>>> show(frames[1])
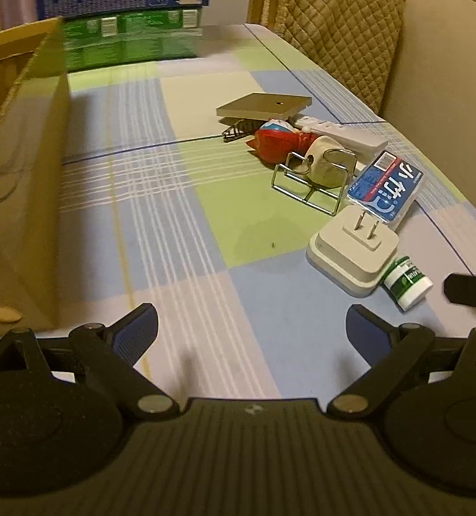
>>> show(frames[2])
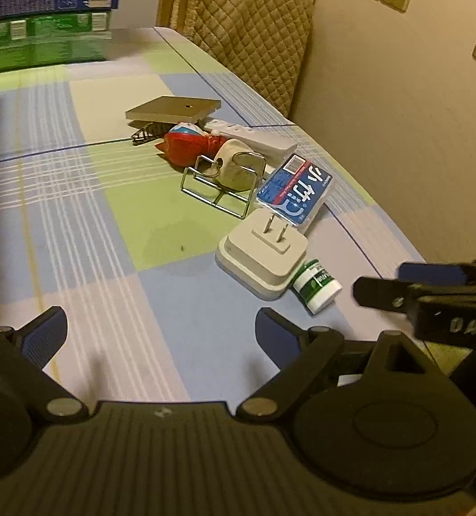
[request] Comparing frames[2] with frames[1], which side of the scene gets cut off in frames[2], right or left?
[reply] Left.
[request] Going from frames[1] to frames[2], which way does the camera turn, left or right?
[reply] Right.
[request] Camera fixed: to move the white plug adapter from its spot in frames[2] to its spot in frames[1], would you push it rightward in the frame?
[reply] Yes.
